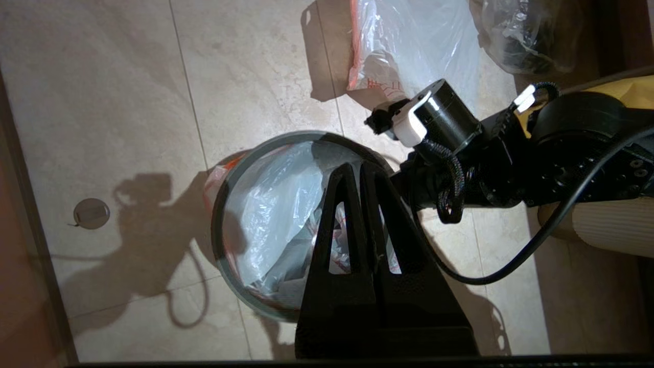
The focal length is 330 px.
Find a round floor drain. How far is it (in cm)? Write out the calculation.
Location: (92, 210)
Opposite edges: (91, 198), (91, 229)
Apparent span = 229 - 198 = 31 px
Real span ~ 5.9 cm
Depth = focal length * real span / apparent span = 330 * 5.9 / 31 = 62.8 cm
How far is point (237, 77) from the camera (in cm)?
71.6
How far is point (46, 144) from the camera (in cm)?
62.5
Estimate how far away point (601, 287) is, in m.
0.988
